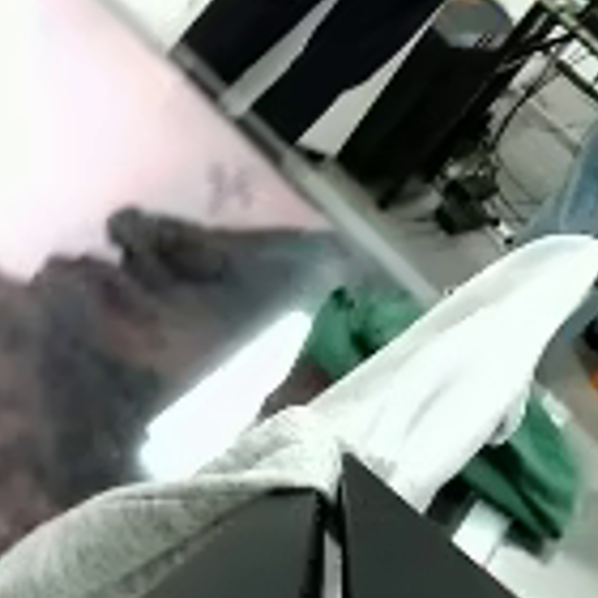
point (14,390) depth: 84 centimetres
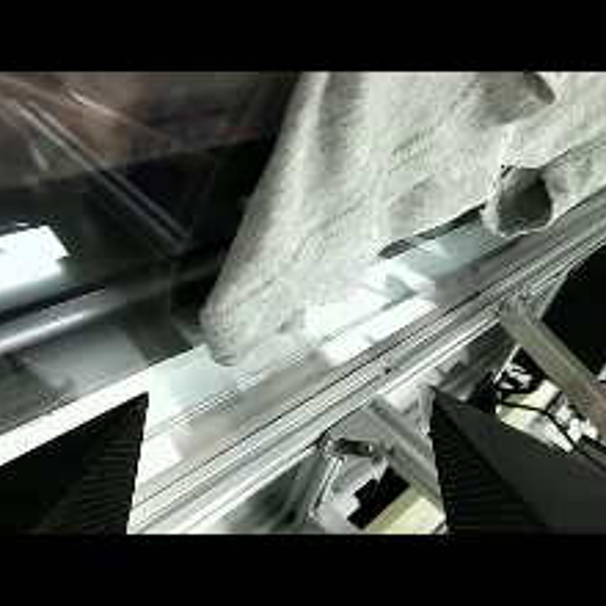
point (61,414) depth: 25 centimetres
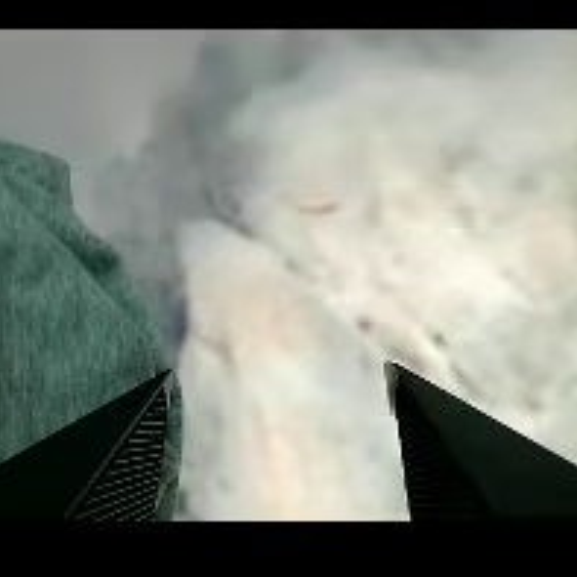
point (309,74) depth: 24 centimetres
